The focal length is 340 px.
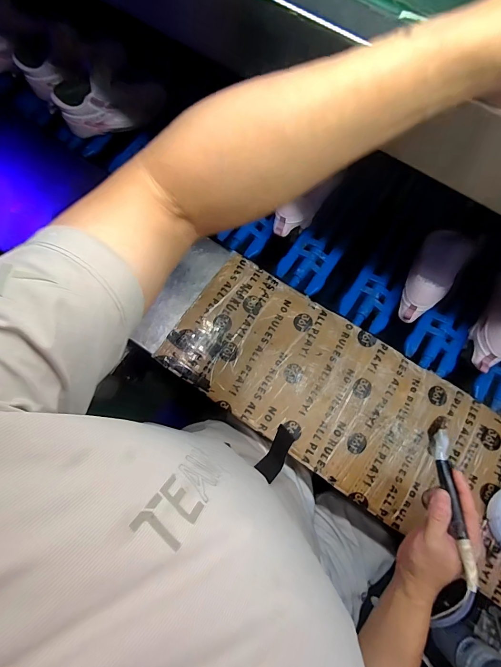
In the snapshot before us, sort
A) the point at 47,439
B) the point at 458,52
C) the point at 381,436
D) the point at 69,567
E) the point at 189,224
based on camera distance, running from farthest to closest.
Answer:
the point at 381,436 > the point at 189,224 > the point at 458,52 > the point at 47,439 > the point at 69,567

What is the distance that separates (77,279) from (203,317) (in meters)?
0.402

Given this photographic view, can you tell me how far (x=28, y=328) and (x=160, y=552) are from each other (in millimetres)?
129

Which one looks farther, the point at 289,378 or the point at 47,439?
the point at 289,378

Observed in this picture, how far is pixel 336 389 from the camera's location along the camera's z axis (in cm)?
56.4

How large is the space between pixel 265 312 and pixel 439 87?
1.367 feet

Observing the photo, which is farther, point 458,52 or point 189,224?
point 189,224

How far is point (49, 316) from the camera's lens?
0.578 feet

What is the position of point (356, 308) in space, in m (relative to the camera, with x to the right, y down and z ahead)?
(0.202, -0.048, 0.641)

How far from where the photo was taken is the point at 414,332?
2.084ft

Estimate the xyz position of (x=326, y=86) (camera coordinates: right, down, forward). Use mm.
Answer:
(47, -154, 211)

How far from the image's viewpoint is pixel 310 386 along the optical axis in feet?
1.856

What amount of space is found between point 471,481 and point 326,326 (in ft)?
1.085

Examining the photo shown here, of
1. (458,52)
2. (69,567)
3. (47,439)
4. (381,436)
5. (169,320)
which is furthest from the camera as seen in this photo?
(169,320)

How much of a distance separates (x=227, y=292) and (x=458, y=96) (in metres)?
0.438

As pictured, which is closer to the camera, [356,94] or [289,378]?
[356,94]

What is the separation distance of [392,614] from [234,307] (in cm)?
46.9

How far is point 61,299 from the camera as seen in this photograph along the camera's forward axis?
0.179m

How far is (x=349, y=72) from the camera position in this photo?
8.16 inches

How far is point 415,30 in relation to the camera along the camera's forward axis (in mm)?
194

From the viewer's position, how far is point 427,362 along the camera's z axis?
61.2 cm

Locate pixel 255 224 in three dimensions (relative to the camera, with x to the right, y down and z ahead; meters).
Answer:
(0.009, -0.218, 0.678)

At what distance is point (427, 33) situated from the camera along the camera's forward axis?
0.631ft
